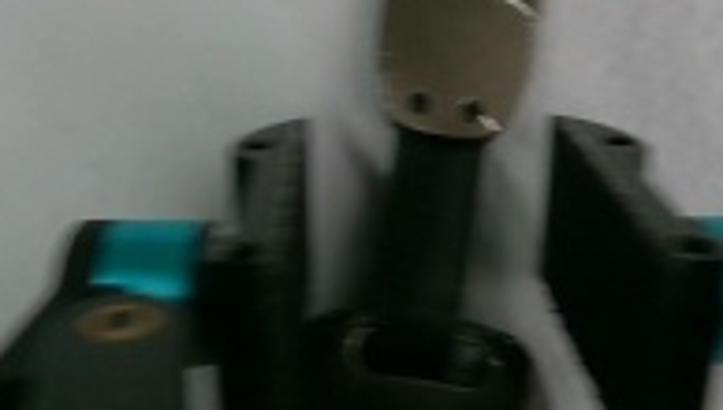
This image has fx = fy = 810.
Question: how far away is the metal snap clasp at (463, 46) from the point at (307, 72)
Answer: 2.4 centimetres

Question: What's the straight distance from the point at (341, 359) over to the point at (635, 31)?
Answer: 6.6 centimetres

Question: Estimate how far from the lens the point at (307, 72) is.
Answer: 11.5 centimetres

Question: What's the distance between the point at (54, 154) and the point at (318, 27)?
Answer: 4.3 centimetres

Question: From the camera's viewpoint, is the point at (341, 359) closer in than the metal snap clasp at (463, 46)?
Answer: Yes

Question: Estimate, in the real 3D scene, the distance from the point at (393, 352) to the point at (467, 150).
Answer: 2.7 centimetres

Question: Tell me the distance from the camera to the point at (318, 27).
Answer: 11.5 centimetres

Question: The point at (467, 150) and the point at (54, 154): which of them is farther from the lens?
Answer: The point at (54, 154)

